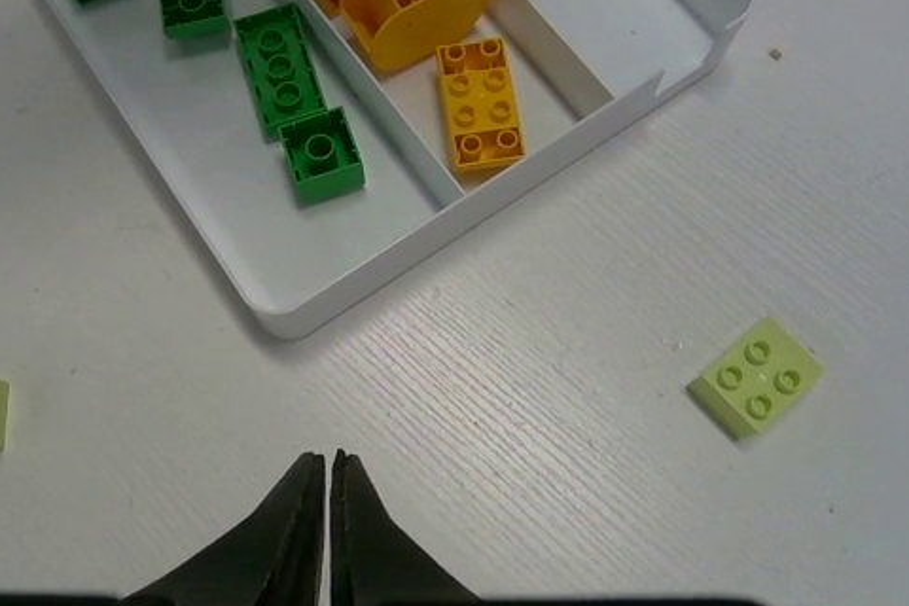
[request] Do you think the yellow-green brick near (x=766, y=370) is too wide for the gripper fingers if they open to 9 cm? Return a boolean.
[reply] false
[request] Which way does the yellow-green brick near (x=766, y=370) need to move, left or right, to be horizontally centred in the photo?
[reply] left
